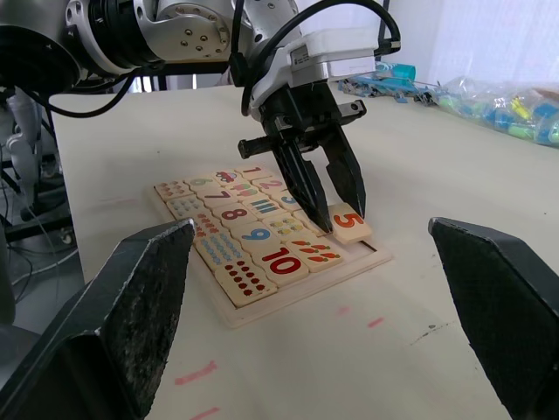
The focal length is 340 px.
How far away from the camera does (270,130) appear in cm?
24.9

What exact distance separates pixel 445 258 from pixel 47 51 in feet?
1.023

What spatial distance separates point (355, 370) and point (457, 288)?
0.096m

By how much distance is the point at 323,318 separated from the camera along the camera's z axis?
0.629 ft

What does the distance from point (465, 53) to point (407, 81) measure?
158mm

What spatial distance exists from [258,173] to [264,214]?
87 mm

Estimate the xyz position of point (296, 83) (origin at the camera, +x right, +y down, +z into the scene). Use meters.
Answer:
(0.011, -0.079, 0.211)

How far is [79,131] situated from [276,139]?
0.374 meters

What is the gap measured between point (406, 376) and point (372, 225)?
0.136 m

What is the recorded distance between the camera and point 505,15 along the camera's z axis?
710 mm

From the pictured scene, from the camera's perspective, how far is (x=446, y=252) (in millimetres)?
93

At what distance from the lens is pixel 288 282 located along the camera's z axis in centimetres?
21.4

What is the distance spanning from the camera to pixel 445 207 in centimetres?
31.0

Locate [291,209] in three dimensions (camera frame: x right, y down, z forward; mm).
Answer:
(10, 0, 293)

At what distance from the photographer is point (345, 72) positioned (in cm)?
19.0

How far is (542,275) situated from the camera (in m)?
0.065

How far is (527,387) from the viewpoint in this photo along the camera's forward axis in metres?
0.064

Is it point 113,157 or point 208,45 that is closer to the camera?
point 208,45

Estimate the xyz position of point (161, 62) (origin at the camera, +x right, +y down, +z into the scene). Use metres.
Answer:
(-0.100, -0.125, 0.286)

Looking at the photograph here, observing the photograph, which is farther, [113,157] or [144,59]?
[113,157]

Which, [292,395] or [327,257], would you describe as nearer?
[292,395]

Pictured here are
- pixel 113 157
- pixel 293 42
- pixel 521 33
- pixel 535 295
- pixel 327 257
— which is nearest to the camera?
pixel 535 295

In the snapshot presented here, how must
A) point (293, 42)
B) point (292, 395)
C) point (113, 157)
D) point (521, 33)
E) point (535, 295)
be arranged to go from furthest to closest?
point (521, 33), point (113, 157), point (293, 42), point (292, 395), point (535, 295)
